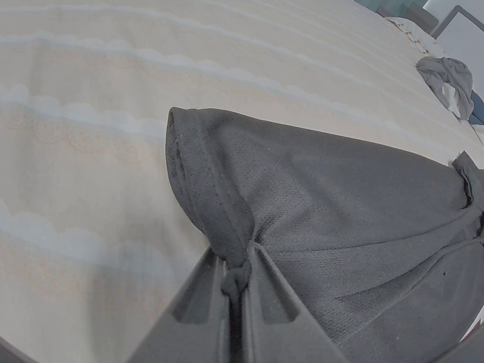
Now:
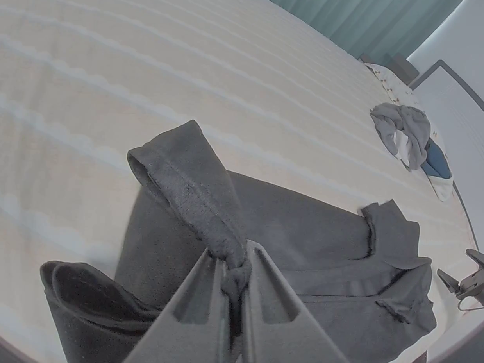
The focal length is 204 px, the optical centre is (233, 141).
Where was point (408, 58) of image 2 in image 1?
[425, 7]
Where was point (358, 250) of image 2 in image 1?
[460, 200]
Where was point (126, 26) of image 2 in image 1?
[194, 3]
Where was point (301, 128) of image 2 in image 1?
[389, 92]
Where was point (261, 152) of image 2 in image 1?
[380, 122]
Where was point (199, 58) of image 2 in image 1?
[284, 31]
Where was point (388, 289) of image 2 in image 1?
[482, 231]
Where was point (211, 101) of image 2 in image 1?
[322, 75]
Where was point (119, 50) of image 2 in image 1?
[208, 29]
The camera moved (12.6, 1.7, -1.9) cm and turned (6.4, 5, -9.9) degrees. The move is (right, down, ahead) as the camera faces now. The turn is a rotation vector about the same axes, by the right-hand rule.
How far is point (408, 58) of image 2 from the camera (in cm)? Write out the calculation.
In image 1: (425, 7)
Lens distortion: too large to triangulate
Estimated depth ≈ 135.9 cm
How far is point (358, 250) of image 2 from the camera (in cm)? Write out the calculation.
In image 1: (460, 200)
Lens distortion: too large to triangulate
Estimated depth ≈ 21.2 cm
